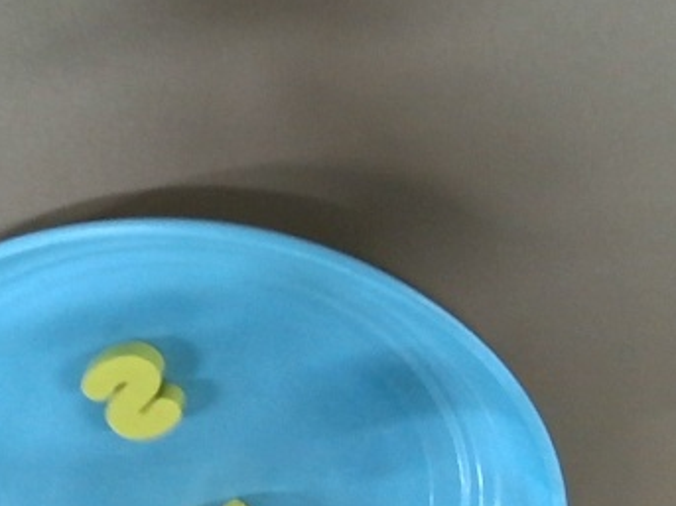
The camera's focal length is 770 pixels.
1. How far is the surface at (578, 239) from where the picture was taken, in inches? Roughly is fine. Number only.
7
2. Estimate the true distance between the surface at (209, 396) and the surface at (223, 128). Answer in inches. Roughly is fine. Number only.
3
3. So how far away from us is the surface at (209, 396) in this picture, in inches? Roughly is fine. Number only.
7
